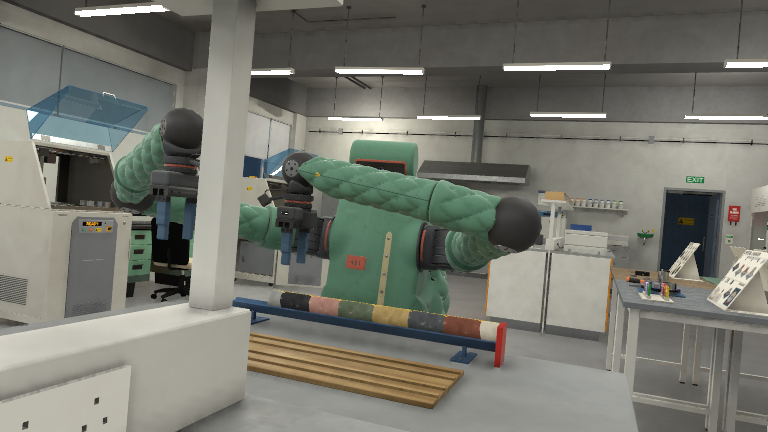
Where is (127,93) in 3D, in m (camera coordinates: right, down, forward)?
(-3.929, -1.876, 8.487)

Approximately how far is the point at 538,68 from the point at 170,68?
19.729 feet

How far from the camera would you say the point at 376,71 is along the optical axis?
7.530 m

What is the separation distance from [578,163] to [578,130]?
66.4 cm

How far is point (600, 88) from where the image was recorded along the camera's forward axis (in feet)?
35.641

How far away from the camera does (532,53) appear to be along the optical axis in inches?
301.12

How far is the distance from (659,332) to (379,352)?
646.9 centimetres

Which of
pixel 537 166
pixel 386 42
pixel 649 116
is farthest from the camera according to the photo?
pixel 537 166

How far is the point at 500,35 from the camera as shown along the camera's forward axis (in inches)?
307.57

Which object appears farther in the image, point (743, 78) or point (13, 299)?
point (743, 78)

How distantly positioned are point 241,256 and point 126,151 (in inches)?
99.94

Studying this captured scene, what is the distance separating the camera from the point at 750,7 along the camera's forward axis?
663.8cm

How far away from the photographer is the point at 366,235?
1689 millimetres

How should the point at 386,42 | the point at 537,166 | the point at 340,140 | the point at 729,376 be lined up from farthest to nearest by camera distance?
the point at 340,140, the point at 537,166, the point at 386,42, the point at 729,376

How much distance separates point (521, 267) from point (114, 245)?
4073 mm

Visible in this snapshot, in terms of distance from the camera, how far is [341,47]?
8.700 metres

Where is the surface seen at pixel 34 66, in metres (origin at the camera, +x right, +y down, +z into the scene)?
(-4.467, -1.911, 7.082)

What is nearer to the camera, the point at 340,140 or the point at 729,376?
the point at 729,376

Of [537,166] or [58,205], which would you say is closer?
[58,205]

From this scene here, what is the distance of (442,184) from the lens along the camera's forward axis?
3.740 feet

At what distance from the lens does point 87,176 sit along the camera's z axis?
5.161 metres

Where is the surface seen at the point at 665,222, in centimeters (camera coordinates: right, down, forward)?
(686.1, 15.8, 1350.5)

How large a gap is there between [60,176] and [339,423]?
5414mm
